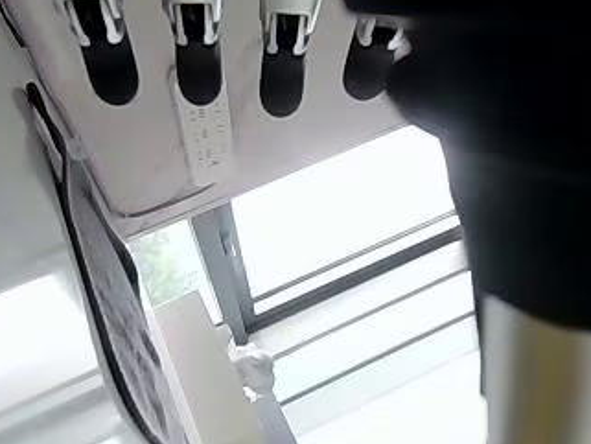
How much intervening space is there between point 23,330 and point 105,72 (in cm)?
10.7

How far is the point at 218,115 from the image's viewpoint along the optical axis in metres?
0.79

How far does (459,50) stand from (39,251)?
0.28 metres

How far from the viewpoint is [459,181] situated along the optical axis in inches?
2.22

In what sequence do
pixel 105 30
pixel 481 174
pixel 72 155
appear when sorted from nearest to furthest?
1. pixel 481 174
2. pixel 105 30
3. pixel 72 155

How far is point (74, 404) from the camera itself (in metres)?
0.24

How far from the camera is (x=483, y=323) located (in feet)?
0.21

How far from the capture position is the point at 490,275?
0.06 metres

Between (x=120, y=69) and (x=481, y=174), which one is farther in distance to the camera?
(x=120, y=69)

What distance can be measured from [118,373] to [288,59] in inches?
9.34

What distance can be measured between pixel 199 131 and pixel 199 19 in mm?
654

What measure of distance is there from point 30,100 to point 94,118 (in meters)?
0.25

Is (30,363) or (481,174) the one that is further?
(30,363)

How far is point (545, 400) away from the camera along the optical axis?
63 mm

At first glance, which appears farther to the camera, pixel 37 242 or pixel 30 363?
pixel 37 242

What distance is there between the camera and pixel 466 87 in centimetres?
5.1

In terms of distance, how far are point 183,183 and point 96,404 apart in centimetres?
63.1

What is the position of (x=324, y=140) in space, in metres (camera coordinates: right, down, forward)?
(0.047, -0.139, 0.968)

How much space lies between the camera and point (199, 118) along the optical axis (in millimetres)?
783

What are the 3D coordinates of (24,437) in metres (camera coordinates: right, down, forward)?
(-0.079, 0.063, 0.168)

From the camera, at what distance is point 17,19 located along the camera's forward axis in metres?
0.59

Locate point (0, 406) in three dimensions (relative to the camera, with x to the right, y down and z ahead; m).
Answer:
(-0.082, 0.051, 0.159)

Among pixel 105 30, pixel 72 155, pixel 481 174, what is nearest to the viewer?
pixel 481 174
